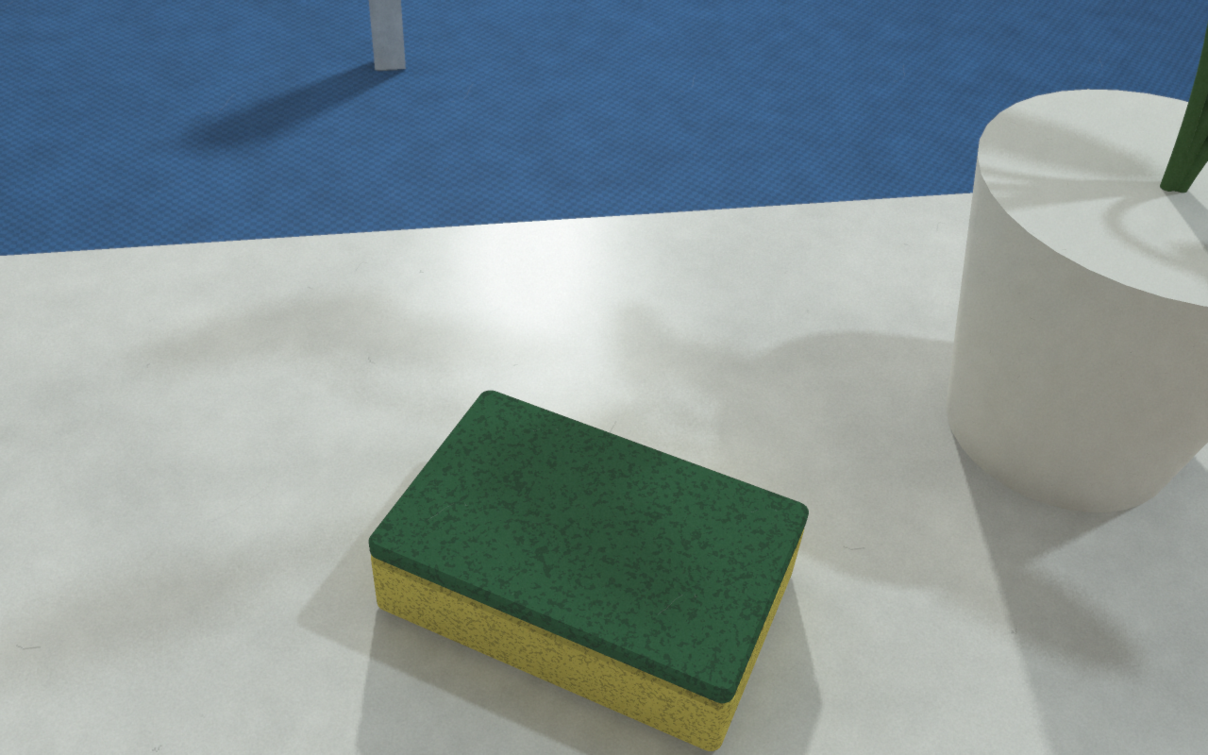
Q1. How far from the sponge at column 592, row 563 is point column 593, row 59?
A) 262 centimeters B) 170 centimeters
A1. B

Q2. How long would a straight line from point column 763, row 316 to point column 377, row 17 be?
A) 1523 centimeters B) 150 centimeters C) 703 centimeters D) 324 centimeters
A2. B

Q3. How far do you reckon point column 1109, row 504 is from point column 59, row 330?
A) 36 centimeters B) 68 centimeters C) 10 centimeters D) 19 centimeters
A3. A

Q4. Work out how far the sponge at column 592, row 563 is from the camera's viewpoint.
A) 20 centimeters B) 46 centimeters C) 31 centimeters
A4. C

